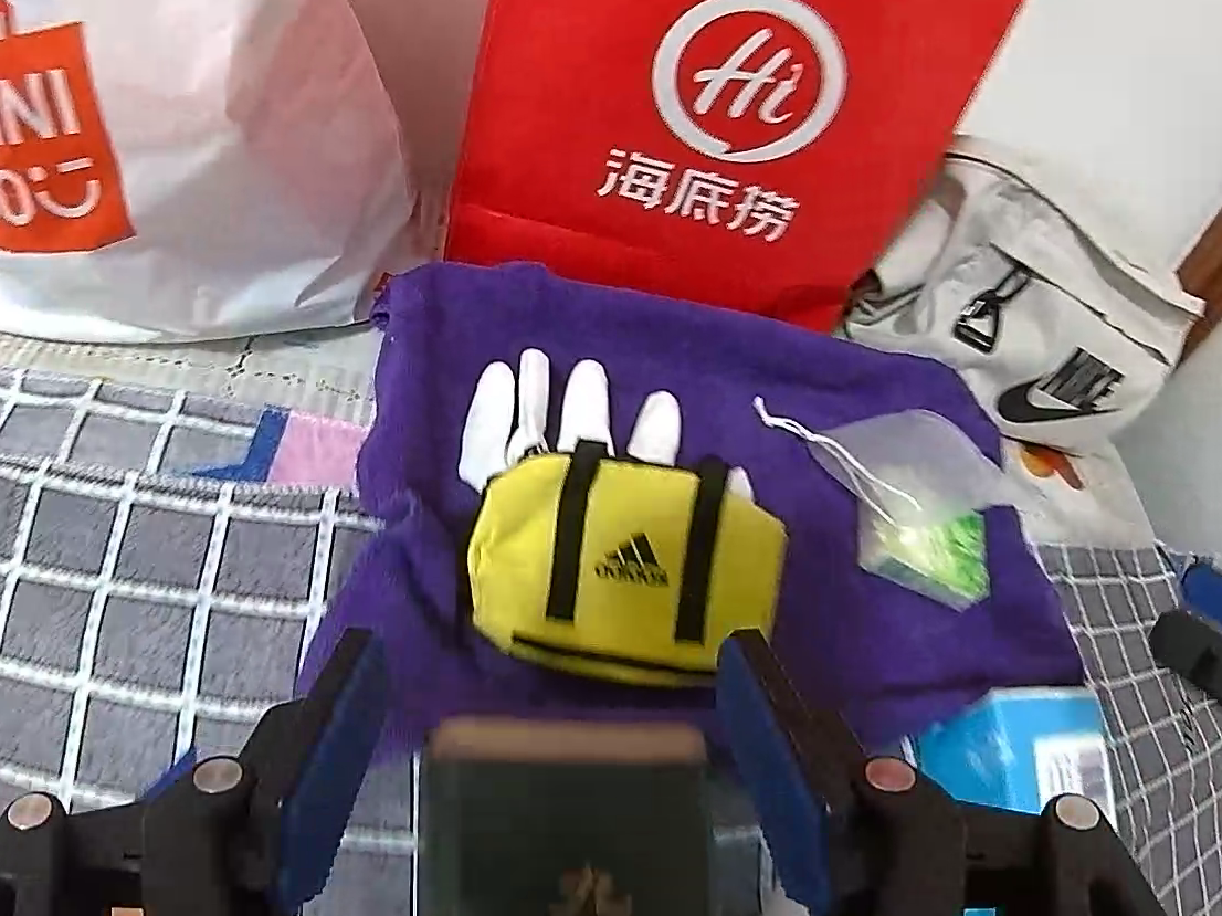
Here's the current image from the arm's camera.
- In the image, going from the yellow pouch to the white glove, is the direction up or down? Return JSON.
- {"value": "up"}
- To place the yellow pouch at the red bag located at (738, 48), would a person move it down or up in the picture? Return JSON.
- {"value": "up"}
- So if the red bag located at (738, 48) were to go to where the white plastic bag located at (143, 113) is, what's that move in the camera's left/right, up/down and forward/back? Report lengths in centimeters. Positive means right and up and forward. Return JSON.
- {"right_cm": -20.5, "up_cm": -6.6, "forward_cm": -7.7}
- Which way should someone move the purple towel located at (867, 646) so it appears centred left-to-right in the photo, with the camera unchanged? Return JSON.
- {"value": "left"}
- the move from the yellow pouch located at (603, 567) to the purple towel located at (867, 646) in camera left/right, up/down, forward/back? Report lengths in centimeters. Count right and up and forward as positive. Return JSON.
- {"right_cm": 12.8, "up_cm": -4.7, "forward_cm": 4.3}
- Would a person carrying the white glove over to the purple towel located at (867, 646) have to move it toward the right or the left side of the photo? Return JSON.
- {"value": "right"}
